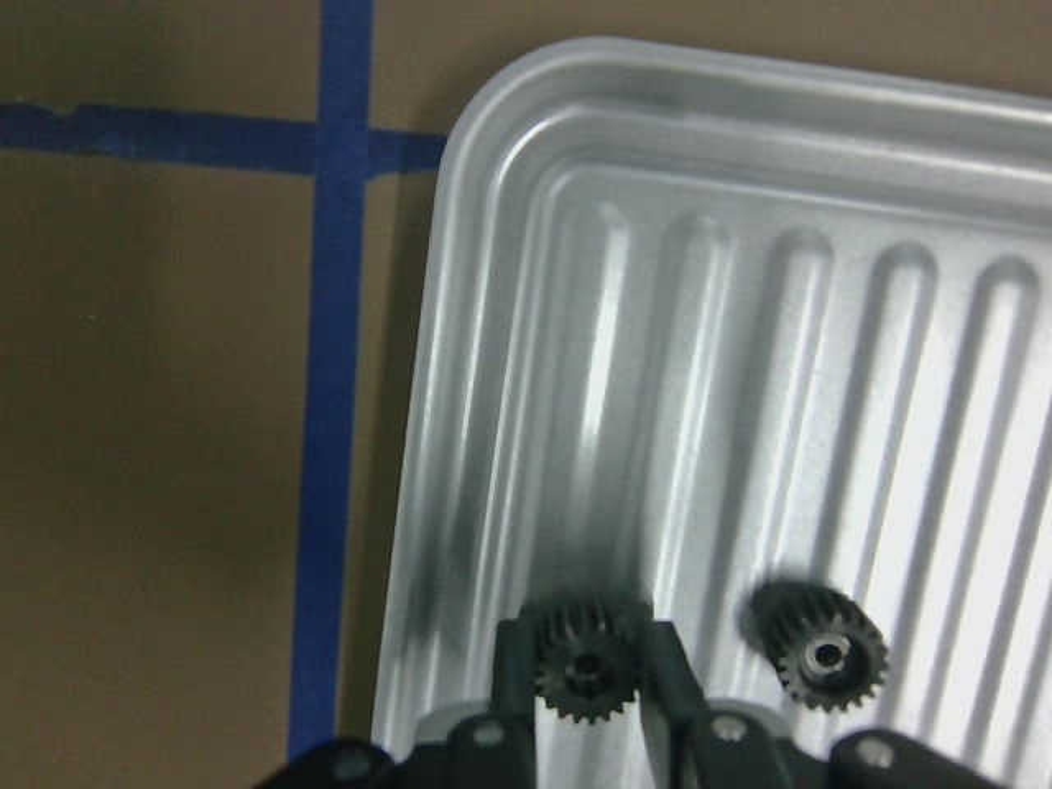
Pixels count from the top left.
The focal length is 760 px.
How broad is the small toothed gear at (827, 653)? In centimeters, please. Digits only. 2.0
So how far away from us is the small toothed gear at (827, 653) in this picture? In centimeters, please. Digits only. 15.1
